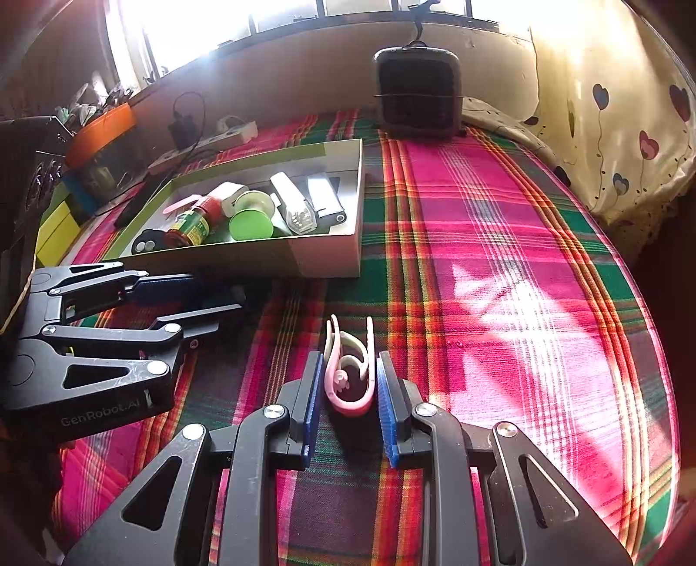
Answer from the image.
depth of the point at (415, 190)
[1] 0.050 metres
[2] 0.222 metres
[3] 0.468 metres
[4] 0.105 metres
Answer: 2
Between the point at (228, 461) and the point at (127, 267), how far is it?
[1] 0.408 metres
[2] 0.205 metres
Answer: 2
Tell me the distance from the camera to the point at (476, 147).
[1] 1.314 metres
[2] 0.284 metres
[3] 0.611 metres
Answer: 2
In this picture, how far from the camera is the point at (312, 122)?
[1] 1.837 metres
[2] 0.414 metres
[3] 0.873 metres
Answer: 2
